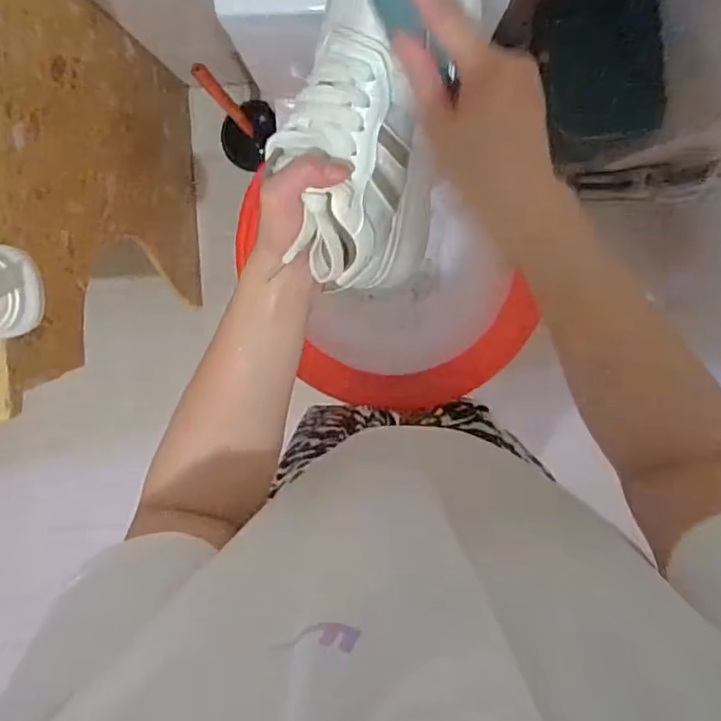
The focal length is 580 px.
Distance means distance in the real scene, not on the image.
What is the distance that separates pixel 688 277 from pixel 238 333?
1.002 metres

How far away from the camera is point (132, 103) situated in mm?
985

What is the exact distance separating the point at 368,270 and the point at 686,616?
0.875 ft

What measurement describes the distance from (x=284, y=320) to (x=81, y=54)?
0.672 metres

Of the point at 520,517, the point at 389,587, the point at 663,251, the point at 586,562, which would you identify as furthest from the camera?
the point at 663,251

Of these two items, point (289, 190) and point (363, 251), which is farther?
point (363, 251)

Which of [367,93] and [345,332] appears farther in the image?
[345,332]

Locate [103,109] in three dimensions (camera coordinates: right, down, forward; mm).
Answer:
(-416, -411, 880)

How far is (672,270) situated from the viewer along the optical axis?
3.669 ft

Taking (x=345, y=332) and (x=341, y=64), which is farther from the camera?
(x=345, y=332)

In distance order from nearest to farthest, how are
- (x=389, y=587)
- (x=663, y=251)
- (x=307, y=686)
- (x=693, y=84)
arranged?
(x=307, y=686) → (x=389, y=587) → (x=693, y=84) → (x=663, y=251)

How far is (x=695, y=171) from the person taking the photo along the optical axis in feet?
3.208

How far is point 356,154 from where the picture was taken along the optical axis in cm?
34.6

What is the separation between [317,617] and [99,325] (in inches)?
60.02

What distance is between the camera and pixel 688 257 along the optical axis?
1.063 meters

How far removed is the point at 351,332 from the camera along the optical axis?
3.087 feet

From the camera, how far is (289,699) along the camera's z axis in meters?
0.258

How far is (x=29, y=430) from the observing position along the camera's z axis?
60.63 inches

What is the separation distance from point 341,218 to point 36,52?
60.8cm

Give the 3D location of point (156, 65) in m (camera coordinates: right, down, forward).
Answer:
(-0.424, -0.618, 1.114)

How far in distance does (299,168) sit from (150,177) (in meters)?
0.886

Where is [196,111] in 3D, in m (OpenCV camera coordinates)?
(-0.400, -0.615, 1.331)

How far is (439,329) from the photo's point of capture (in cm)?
94.1
